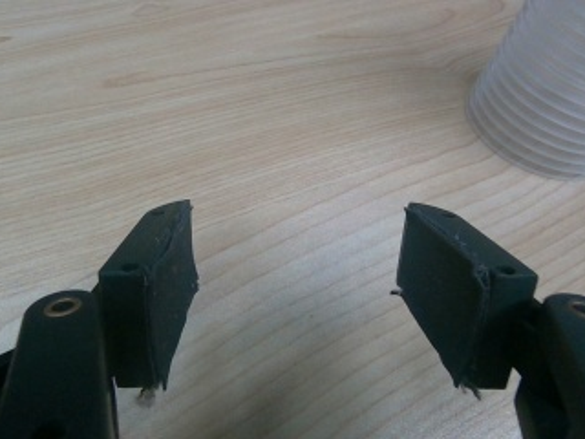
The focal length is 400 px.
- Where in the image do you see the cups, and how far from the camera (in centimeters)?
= 573,86, 15.1 cm
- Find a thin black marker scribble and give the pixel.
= not in frame
